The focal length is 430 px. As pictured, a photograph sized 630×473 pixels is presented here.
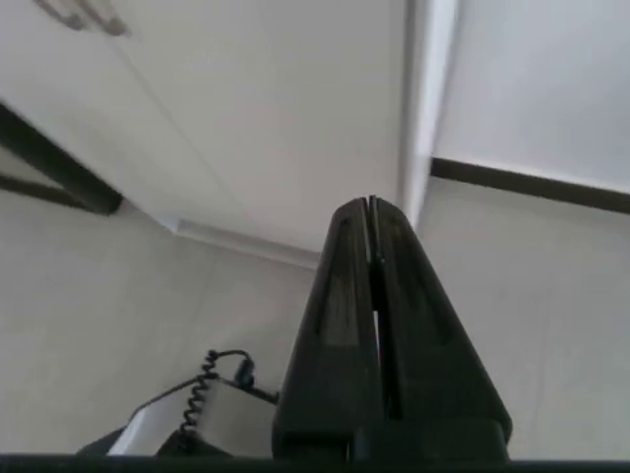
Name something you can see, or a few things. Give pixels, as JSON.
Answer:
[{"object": "coiled cable", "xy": [197, 392]}]

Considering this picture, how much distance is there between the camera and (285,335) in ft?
3.035

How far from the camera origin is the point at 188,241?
40.52 inches

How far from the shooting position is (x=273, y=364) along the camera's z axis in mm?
910

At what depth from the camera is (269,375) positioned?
2.971ft
